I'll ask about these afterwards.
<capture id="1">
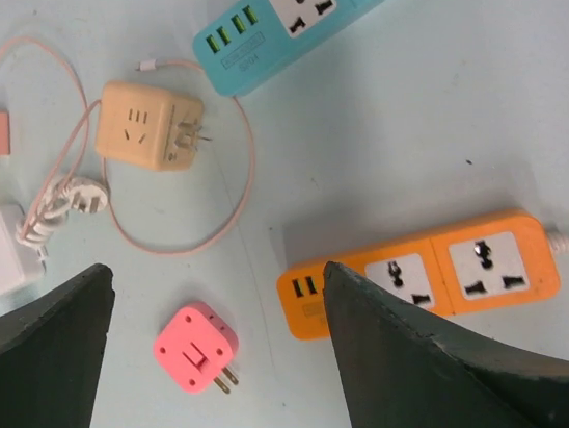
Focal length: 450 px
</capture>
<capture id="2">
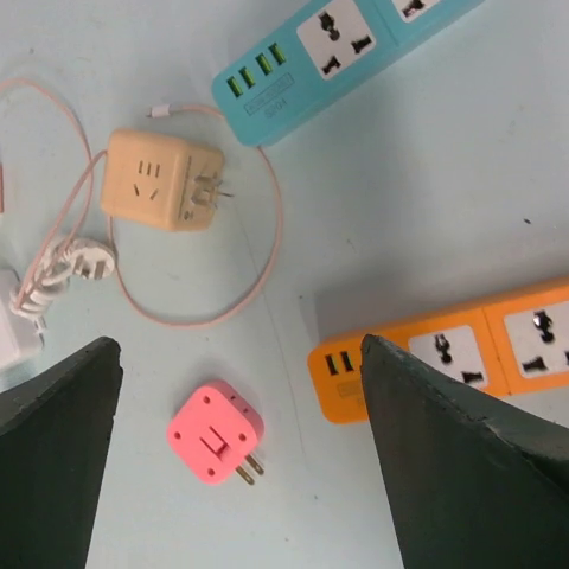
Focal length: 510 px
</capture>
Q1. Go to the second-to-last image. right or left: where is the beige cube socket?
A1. left

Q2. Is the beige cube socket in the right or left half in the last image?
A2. left

